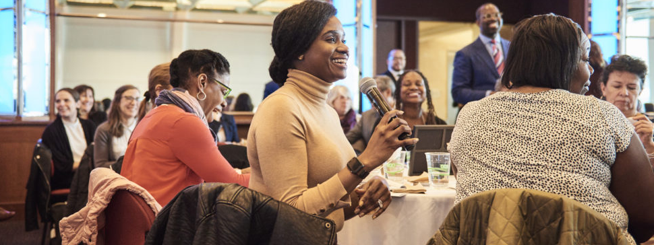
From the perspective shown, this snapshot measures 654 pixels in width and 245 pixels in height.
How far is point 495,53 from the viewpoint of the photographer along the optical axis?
191 inches

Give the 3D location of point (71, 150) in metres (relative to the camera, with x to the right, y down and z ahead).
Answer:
(-2.22, 0.24, 5.15)

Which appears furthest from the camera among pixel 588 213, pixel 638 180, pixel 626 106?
pixel 626 106

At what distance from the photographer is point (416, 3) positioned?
30.7 feet

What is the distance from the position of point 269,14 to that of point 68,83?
12.5 ft

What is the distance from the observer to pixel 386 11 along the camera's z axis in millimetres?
9258

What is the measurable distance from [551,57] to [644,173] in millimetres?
385

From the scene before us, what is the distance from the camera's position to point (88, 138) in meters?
5.63

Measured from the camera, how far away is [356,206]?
1.84 m

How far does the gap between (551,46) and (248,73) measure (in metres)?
9.80

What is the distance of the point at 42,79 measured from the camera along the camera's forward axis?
22.3 ft

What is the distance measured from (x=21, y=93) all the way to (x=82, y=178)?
334 cm

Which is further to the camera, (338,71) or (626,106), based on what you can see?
(626,106)

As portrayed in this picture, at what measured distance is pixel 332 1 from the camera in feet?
25.3

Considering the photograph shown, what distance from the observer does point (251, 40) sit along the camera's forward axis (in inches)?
438

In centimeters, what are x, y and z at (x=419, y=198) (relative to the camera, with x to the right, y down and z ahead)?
(36, 30, 232)

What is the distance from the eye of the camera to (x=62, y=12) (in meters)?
9.21

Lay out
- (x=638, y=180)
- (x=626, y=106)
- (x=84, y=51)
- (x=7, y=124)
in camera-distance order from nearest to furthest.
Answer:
(x=638, y=180) < (x=626, y=106) < (x=7, y=124) < (x=84, y=51)

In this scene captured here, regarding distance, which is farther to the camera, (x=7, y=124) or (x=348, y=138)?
(x=7, y=124)

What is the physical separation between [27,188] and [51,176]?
0.33 metres

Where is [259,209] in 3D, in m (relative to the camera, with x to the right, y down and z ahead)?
(-0.14, 0.18, 1.24)

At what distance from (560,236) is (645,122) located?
1213mm

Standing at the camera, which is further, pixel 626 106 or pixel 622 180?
pixel 626 106
